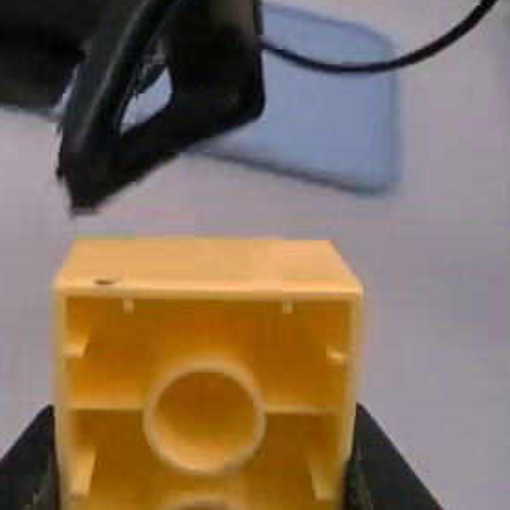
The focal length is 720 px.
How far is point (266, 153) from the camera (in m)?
0.55
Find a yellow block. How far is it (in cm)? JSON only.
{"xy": [208, 356], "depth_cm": 7.3}
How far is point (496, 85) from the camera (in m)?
0.71
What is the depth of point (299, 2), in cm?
80.0
